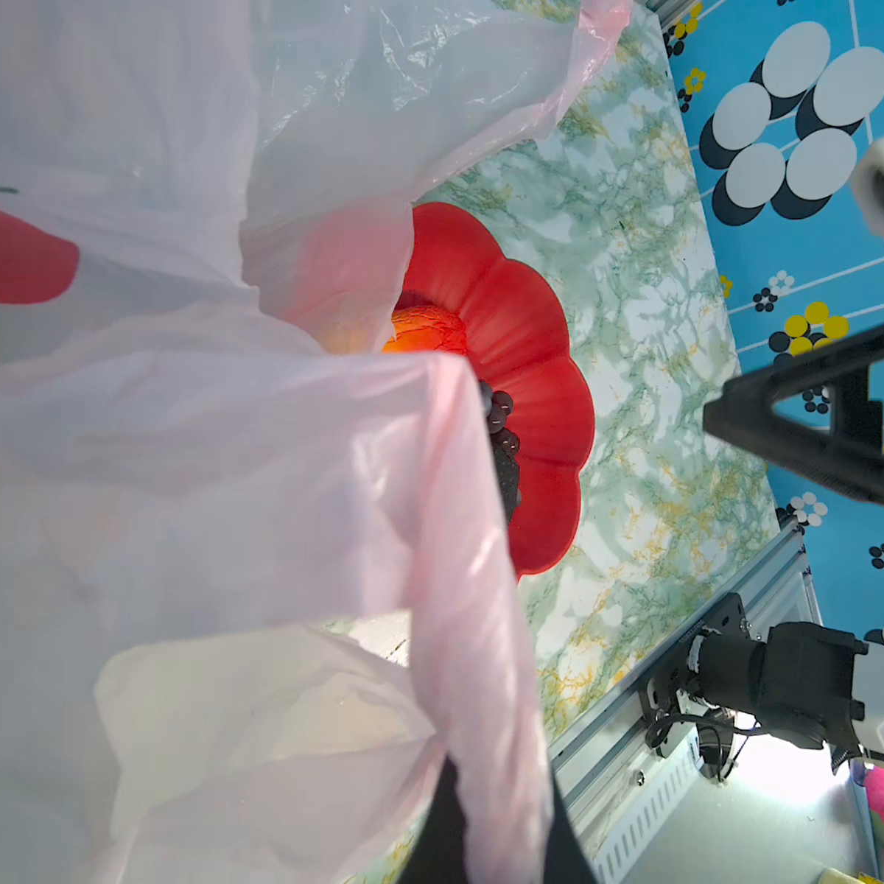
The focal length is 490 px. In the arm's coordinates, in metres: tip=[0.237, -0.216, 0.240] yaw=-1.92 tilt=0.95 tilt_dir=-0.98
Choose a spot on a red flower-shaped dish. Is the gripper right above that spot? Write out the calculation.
Red flower-shaped dish: at (464, 278)
Where the gripper would land: (213, 603)
Offset right in the picture ≈ 0.131 m
Offset up in the picture ≈ 0.208 m
Picture right, in the arm's axes = (cos(yaw), sin(yaw)) = (cos(-1.92), sin(-1.92)) = (-0.342, -0.940)
Picture up, in the arm's axes = (-sin(yaw), cos(yaw)) = (0.940, -0.342)
Move = offset right × picture right + offset up × picture up = 0.131 × (-0.342, -0.940) + 0.208 × (0.940, -0.342) = (0.151, -0.194) m
Target = tip + move = (0.237, -0.216) + (0.151, -0.194) = (0.388, -0.410) m
Length of the move = √(0.151² + (-0.194)²) = 0.246 m
Lined up (within 0.02 m)? 0.246 ≥ 0.02, so no
